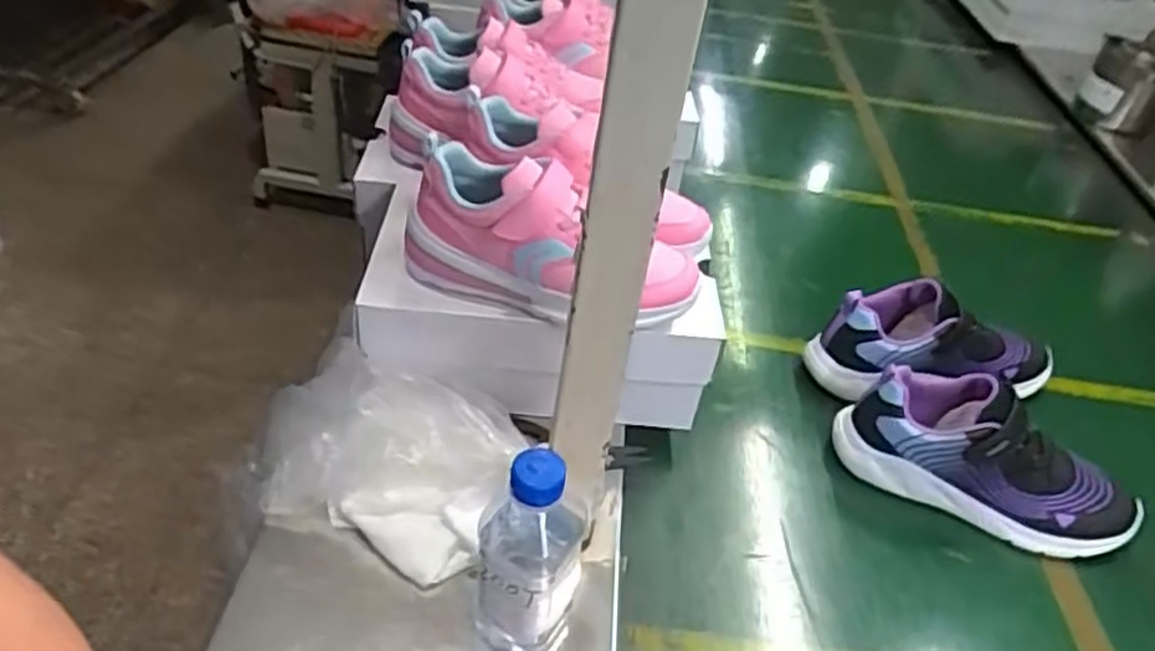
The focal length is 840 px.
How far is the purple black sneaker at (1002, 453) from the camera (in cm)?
73.0
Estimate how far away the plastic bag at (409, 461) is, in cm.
63.3
